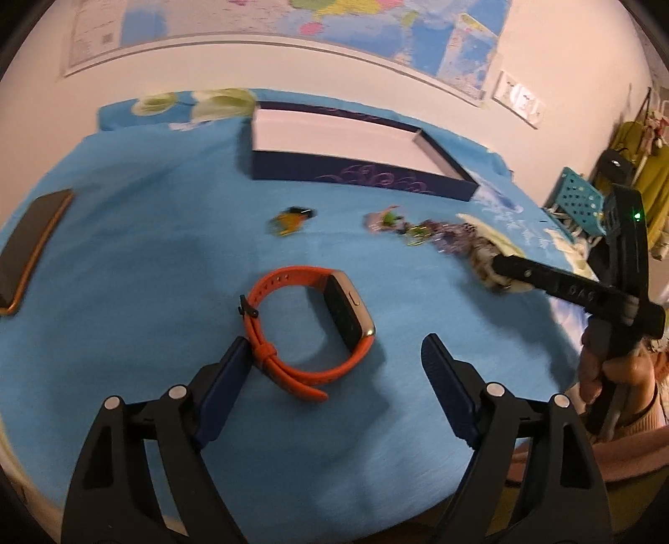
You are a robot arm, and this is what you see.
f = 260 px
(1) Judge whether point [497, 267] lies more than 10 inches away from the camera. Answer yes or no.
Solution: No.
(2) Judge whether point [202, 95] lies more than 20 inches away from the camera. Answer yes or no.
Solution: No.
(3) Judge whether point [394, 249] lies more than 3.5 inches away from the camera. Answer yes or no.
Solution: Yes.
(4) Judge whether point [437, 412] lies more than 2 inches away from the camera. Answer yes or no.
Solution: Yes.
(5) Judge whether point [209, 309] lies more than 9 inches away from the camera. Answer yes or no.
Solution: No.
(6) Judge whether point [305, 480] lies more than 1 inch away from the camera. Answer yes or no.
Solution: Yes.
